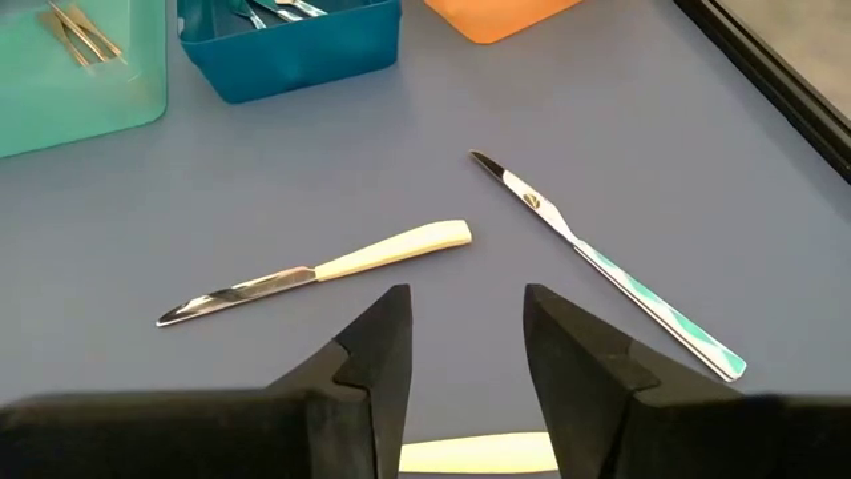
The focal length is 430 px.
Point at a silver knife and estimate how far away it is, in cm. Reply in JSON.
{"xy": [722, 359], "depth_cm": 25.4}
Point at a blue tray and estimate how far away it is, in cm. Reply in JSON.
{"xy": [258, 64], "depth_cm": 36.1}
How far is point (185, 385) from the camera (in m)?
0.263
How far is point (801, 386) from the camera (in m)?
0.251
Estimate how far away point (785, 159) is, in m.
0.337
